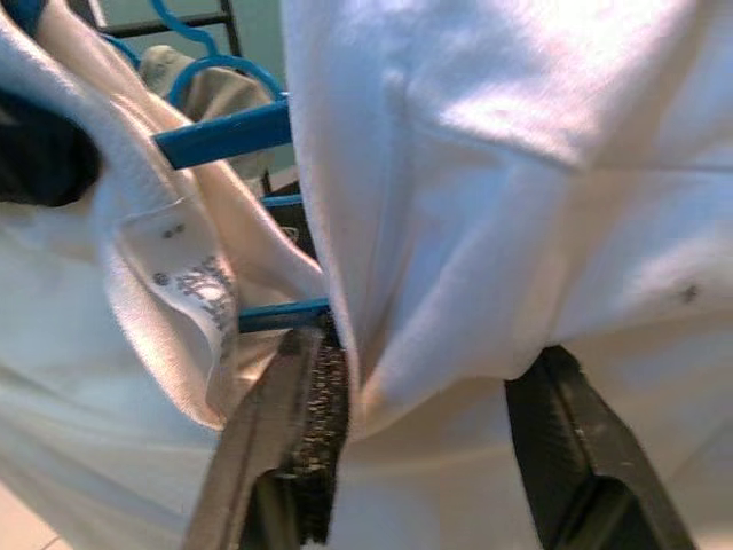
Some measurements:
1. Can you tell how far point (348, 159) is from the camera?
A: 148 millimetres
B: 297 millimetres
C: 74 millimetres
C
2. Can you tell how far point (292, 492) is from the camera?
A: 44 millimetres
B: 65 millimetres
B
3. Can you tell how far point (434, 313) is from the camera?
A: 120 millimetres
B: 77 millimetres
B
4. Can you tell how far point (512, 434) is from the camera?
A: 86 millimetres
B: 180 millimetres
A
